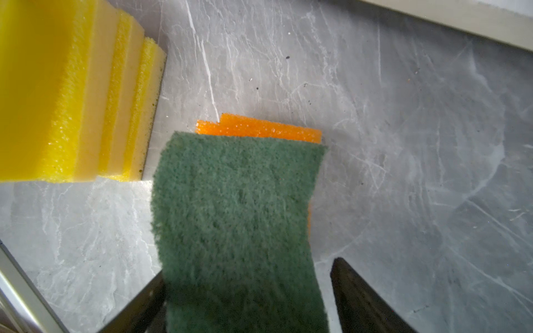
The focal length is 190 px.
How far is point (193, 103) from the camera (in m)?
0.175
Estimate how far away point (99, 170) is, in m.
0.133
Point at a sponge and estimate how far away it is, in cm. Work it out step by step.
Location: (152, 56)
Edges: (123, 181), (159, 47)
Size in the image = √((159 − 123)² + (181 − 47)²) = 139 px
Real size ≈ 11.4 cm
Depth = focal length × real size / size in the image = 190 × 11.4 / 139 = 15.6 cm
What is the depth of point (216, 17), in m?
0.177
